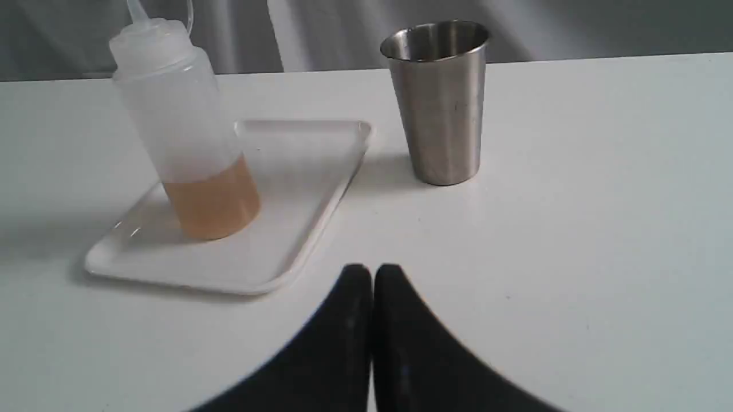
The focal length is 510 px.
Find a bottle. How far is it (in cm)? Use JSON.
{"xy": [164, 79], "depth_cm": 37.2}
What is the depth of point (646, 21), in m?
1.010
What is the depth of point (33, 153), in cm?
62.8
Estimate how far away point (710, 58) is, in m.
0.617
